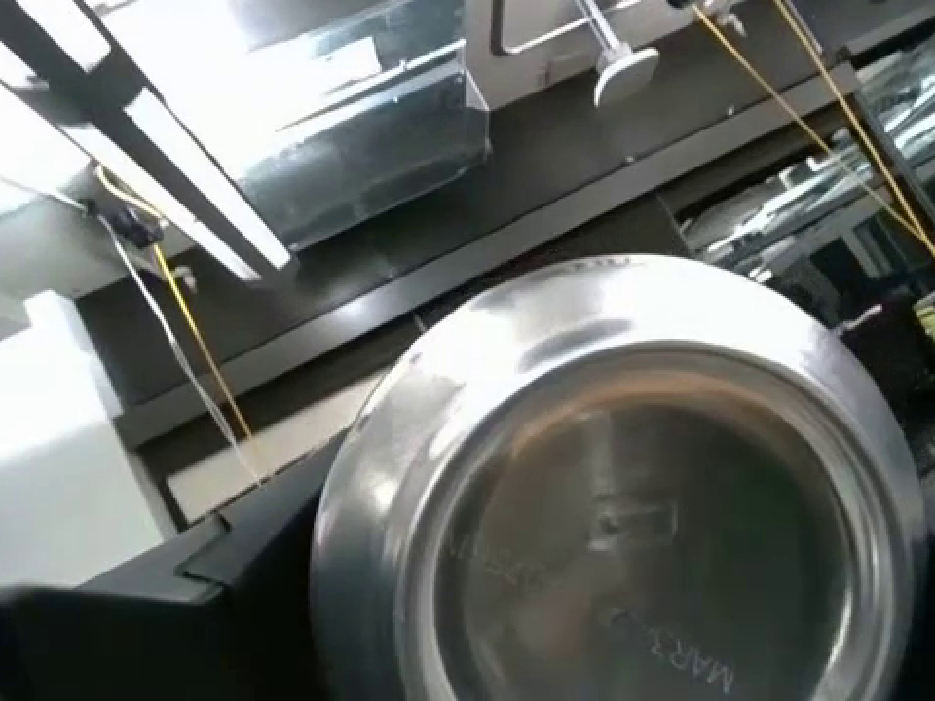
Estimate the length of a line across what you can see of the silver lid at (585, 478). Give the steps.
Actual size ≈ 6.0 cm
Endpoints: (330, 478), (914, 478)
Apparent size = 914 - 330 = 584 px
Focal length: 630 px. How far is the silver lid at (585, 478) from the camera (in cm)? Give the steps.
Distance from the camera = focal length × actual size / apparent size = 630 × 6.0 / 584 = 6.5 cm
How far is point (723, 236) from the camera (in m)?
3.600
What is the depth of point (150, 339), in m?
3.279
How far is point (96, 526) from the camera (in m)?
2.961
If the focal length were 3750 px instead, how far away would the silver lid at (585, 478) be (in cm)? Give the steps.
Distance from the camera = focal length × actual size / apparent size = 3750 × 6.0 / 584 = 38.5 cm
